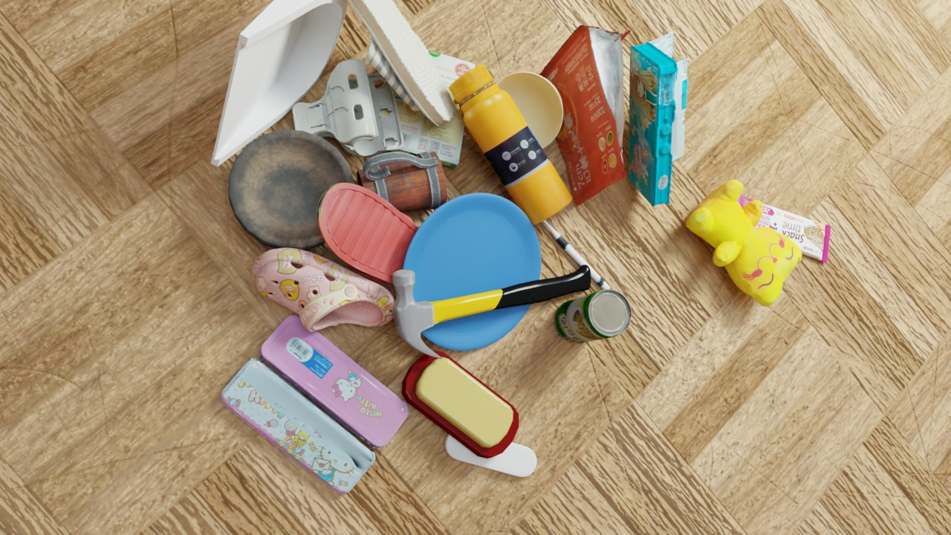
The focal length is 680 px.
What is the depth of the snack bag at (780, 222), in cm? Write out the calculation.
Opposite edges: (737, 201), (829, 239)
True span ≈ 16.8 cm
Span in the image = √((829 - 737)² + (239 - 201)²) = 100 px
Distance = focal length · true span / span in the image = 680 · 16.8 / 100 = 114.2 cm
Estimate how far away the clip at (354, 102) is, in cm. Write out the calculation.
Opposite edges: (292, 109), (397, 109)
True span ≈ 14.4 cm
Span in the image = 397 - 292 = 105 px
Distance = focal length · true span / span in the image = 680 · 14.4 / 105 = 93.3 cm
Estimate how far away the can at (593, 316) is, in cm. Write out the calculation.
Opposite edges: (556, 327), (630, 307)
True span ≈ 11.0 cm
Span in the image = √((630 - 556)² + (327 - 307)²) = 77 px
Distance = focal length · true span / span in the image = 680 · 11.0 / 77 = 97.1 cm
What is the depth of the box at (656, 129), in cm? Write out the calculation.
Opposite edges: (659, 38), (653, 205)
True span ≈ 25.2 cm
Span in the image = √((659 - 653)² + (205 - 38)²) = 167 px
Distance = focal length · true span / span in the image = 680 · 25.2 / 167 = 102.6 cm
